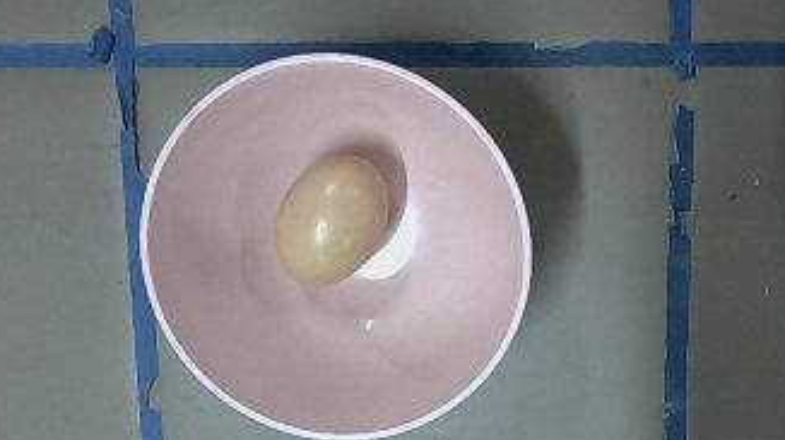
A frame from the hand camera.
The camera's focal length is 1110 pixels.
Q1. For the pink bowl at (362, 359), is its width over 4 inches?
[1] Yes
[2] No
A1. [1] Yes

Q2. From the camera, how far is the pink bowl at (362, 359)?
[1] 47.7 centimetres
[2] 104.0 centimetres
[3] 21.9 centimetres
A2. [1] 47.7 centimetres

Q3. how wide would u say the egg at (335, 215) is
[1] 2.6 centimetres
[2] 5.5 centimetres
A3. [2] 5.5 centimetres

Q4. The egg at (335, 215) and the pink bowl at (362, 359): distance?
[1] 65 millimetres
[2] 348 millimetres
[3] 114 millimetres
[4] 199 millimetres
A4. [1] 65 millimetres

